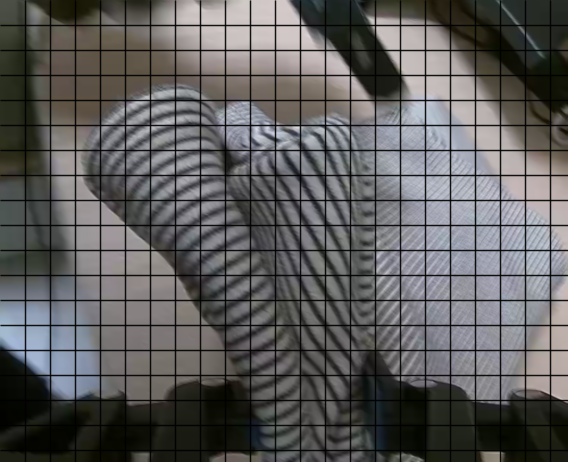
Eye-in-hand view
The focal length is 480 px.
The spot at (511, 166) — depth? 40.8cm
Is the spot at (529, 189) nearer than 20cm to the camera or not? no
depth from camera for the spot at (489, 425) 8.3cm
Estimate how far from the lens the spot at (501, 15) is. 34.8cm
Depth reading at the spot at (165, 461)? 6.7cm
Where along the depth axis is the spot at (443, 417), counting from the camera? 8.0cm
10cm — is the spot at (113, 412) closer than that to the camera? yes
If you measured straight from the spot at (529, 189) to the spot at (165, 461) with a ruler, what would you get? 41.2cm
